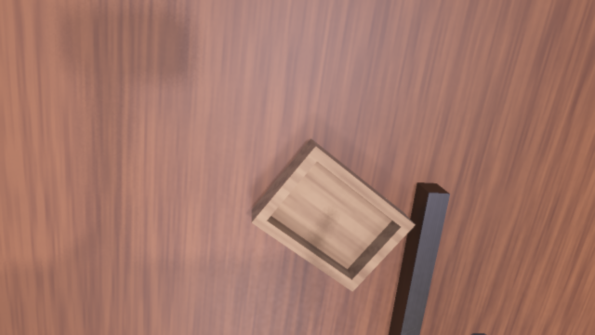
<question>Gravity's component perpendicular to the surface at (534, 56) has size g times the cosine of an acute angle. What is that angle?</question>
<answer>0 degrees</answer>
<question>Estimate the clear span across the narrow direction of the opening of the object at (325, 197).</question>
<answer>4.4 cm</answer>
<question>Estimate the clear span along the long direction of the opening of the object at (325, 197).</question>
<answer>6.6 cm</answer>
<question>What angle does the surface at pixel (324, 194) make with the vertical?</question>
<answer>90 degrees</answer>
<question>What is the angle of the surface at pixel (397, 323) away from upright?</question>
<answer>0 degrees</answer>
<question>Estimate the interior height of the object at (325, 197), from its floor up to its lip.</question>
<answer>1.2 cm</answer>
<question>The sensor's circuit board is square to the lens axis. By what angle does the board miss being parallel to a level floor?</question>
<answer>19 degrees</answer>
